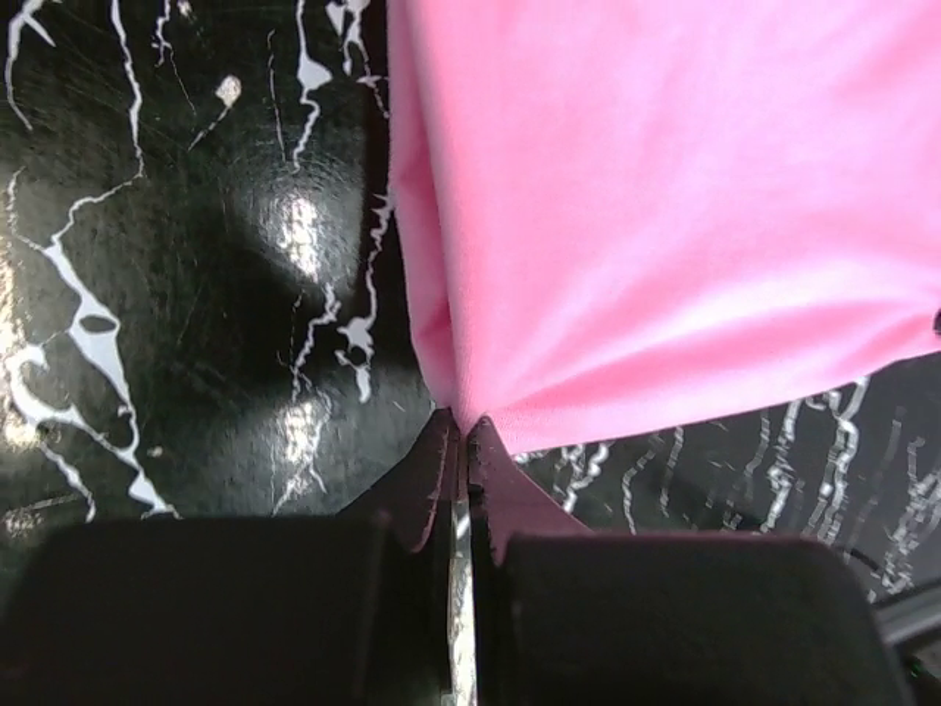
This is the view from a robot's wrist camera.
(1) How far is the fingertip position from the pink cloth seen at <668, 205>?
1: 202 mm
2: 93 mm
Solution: 2
